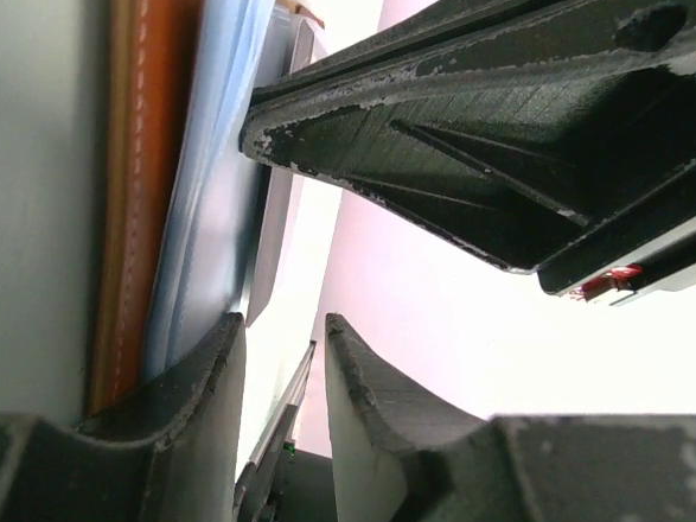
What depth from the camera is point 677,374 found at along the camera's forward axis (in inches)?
27.18

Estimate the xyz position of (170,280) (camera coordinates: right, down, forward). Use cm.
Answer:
(-3.4, 0.4, 9.5)

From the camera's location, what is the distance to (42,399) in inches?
2.65

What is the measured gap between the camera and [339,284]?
70.4 centimetres

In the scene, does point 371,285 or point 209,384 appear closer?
point 209,384

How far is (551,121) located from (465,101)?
2.0cm

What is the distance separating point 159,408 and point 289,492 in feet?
1.094

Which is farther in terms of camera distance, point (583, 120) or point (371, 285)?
point (371, 285)

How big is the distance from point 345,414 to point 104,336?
44mm

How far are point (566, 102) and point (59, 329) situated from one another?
4.07 inches

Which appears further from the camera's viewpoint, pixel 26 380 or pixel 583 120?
pixel 583 120

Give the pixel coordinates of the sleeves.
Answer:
(198, 157)

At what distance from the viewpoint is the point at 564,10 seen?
95 millimetres

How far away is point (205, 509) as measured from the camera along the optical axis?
7.6 centimetres

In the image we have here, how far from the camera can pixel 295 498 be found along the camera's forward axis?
0.373 metres

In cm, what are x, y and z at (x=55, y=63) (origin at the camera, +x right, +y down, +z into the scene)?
(-3.4, -2.3, 5.6)

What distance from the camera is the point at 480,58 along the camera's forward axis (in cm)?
9.8

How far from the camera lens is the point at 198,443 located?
2.76 inches
